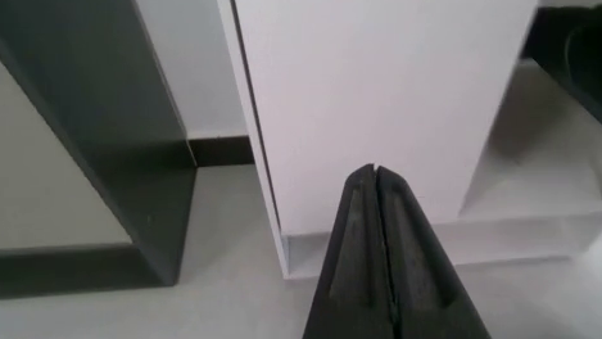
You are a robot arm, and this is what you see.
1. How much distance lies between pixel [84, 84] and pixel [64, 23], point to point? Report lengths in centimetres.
Looks like 5.6 cm.
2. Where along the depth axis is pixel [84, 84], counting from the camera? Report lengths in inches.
That's 17.5 in.
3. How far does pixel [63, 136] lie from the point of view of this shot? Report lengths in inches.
It's 16.0 in away.
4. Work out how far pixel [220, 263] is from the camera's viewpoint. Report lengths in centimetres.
Roughly 65.5 cm from the viewpoint.
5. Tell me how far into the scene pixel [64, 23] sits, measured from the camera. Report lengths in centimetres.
42.5 cm.
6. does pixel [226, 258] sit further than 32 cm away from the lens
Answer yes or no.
yes
